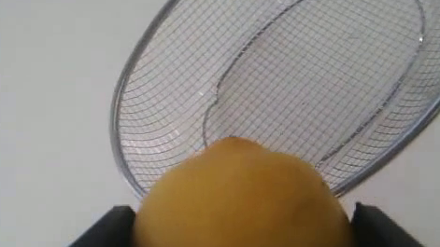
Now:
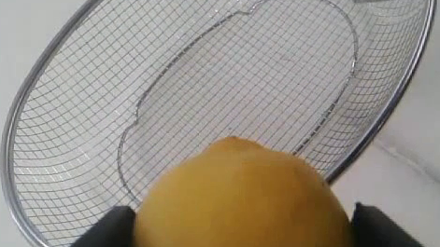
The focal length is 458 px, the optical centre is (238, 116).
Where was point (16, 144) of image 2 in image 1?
[120, 120]
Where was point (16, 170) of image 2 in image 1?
[123, 142]
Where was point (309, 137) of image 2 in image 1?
[381, 107]
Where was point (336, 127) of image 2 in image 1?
[407, 96]
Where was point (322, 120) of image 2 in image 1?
[393, 91]
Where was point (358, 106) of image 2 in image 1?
[428, 76]
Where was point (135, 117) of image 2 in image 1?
[216, 97]
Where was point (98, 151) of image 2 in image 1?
[186, 127]
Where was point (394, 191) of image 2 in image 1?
out of view
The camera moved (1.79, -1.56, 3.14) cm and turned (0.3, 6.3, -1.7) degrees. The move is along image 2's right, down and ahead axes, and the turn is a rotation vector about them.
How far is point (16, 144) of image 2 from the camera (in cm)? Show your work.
Match in image 1: (120, 120)
Lens distortion: small
Corrected for the turn = (120, 120) rotated by (-0.3, -6.3, 1.7) degrees = (64, 118)
Parallax in x = 64 - 16 = 48 px
Pixels from centre = 64 - 238 = -174 px
Depth = (focal length * move right - pixels from centre * move ahead) / parallax = (458 * 1.79 - (-174) * 3.14) / 48 = (819.82 - (-546.36)) / 48 = 1366.18 / 48 = 28.5 cm
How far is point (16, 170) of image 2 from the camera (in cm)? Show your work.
Match in image 1: (123, 142)
Lens distortion: small
Corrected for the turn = (123, 142) rotated by (-0.3, -6.3, 1.7) degrees = (67, 141)
Parallax in x = 67 - 16 = 51 px
Pixels from centre = 67 - 238 = -171 px
Depth = (focal length * move right - pixels from centre * move ahead) / parallax = (458 * 1.79 - (-171) * 3.14) / 51 = (819.82 - (-536.94)) / 51 = 1356.76 / 51 = 26.6 cm
